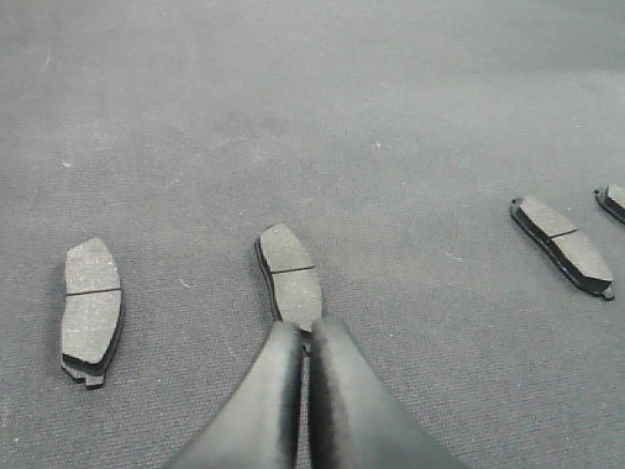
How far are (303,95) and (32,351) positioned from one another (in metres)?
0.370

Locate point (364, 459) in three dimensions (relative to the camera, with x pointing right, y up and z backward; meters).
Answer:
(0.006, -0.027, -0.075)

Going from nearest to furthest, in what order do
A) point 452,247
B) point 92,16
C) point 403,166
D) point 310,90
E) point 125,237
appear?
point 125,237 < point 452,247 < point 403,166 < point 310,90 < point 92,16

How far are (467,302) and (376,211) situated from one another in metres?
0.108

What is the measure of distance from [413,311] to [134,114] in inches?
12.27

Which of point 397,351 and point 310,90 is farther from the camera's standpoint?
point 310,90

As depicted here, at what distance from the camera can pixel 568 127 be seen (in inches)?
25.77

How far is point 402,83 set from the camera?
67.5 cm

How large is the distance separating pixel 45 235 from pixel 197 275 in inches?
4.39

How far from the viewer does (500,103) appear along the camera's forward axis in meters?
0.676

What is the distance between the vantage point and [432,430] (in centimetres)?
36.6

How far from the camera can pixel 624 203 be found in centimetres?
54.4

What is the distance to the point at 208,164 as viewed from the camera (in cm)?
51.4

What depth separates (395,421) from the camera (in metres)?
0.085

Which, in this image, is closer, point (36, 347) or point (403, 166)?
point (36, 347)

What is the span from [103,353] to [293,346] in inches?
10.66

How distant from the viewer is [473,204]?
1.741 feet

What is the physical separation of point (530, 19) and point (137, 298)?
0.735m

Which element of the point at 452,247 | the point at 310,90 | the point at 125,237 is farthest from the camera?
the point at 310,90

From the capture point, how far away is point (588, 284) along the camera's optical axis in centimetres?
46.8

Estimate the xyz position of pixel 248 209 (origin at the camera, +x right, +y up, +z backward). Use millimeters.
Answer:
(-51, 20, -481)

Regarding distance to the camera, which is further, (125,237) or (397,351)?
(125,237)

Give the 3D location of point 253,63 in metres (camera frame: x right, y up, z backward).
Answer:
(-0.064, 0.187, -0.659)
